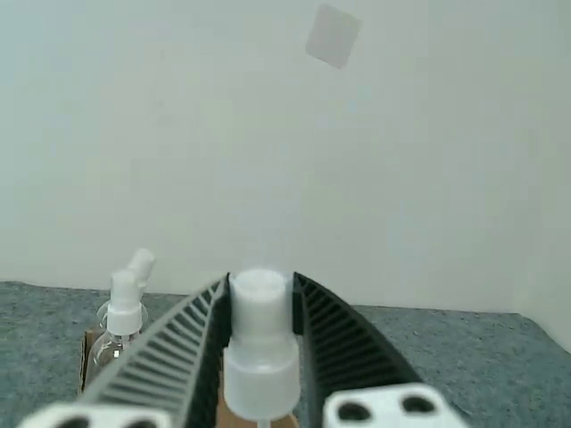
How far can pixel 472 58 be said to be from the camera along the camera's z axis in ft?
1.702

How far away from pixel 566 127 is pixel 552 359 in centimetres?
35.4

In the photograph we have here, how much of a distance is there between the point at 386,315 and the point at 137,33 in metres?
0.503

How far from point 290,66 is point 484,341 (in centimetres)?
49.5

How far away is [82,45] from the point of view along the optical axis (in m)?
0.425

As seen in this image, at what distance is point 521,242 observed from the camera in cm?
66.5

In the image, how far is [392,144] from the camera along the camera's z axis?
1.790 feet

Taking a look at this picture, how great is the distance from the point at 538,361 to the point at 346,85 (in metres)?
0.500

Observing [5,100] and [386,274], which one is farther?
[386,274]

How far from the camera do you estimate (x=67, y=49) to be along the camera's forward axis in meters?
0.424

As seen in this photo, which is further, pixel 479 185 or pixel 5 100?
pixel 479 185

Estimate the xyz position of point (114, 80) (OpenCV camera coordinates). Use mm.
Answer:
(-187, -150, 445)

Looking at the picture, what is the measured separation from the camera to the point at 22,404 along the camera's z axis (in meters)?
0.367

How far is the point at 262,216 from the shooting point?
0.551 metres

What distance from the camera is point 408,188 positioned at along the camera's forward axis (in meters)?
0.579

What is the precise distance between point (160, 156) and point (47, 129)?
4.83 inches

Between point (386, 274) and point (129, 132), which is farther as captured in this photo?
point (386, 274)

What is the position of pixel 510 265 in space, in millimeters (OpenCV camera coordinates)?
(382, 81, 682)

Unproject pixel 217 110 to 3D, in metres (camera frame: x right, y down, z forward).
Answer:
(-0.080, -0.127, 0.478)

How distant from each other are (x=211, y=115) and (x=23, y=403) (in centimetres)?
34.9

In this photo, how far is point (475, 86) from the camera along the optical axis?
21.09 inches
